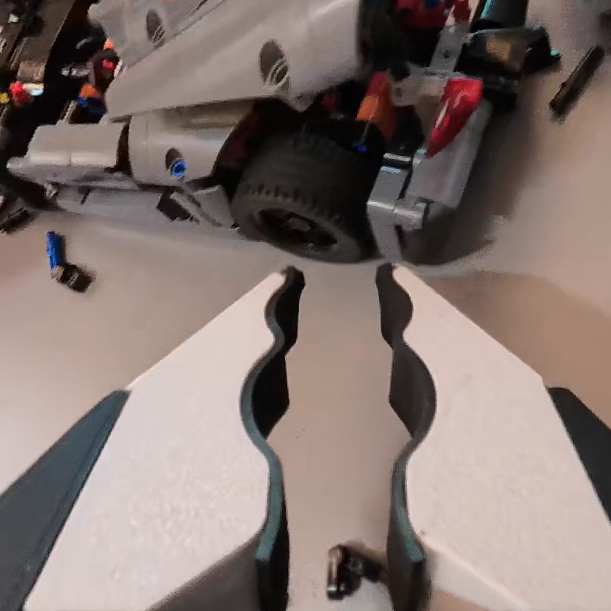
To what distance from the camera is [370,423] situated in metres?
0.177

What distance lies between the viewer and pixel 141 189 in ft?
0.707

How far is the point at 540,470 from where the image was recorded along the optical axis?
0.076 meters

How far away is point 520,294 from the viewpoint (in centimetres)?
17.0

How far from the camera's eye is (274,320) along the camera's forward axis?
11.3 centimetres

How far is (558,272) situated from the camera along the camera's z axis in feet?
0.548

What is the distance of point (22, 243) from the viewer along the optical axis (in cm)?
28.3

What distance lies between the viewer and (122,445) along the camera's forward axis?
0.278ft
